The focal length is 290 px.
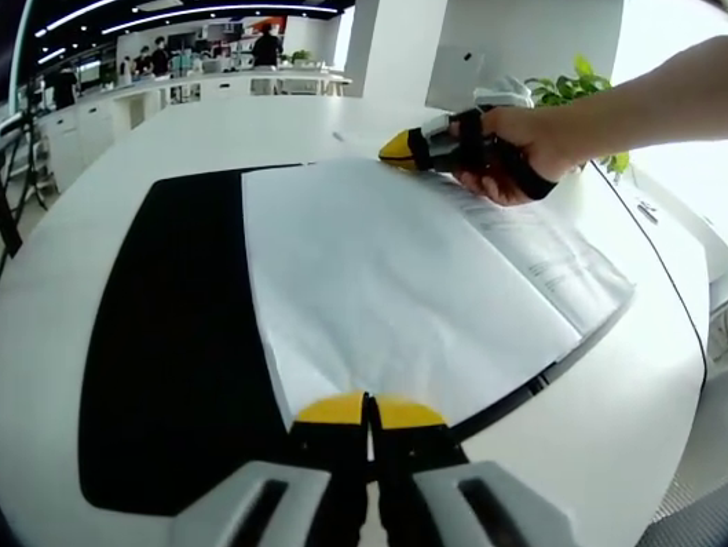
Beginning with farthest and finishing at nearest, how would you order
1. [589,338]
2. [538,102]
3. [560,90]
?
1. [538,102]
2. [560,90]
3. [589,338]

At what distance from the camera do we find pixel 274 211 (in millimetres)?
234

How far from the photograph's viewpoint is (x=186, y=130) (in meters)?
0.43

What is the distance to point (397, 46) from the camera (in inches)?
84.69

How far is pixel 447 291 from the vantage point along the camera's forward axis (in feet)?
0.59

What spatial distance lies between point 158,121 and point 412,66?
107.00 inches

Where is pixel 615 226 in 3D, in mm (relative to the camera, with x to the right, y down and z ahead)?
(475, -82, 388)

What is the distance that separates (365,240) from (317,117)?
47.6 cm

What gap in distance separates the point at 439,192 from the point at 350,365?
0.715 ft

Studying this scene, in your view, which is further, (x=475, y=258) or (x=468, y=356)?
(x=475, y=258)

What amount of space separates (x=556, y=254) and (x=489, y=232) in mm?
75

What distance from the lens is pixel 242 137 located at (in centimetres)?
40.3

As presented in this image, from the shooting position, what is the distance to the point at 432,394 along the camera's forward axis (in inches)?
5.00

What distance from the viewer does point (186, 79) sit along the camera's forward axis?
1.80 metres

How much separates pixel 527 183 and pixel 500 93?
4.47 inches

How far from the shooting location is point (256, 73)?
77.25 inches

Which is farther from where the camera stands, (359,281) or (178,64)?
(178,64)

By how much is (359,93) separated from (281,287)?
287.1 centimetres

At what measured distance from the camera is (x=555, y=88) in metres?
0.62

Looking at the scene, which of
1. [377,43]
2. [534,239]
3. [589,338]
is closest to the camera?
[589,338]

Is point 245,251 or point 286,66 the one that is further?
point 286,66

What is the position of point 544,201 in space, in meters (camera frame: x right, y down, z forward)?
(0.280, -0.108, 0.378)

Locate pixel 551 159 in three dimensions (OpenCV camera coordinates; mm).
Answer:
(173, -104, 212)
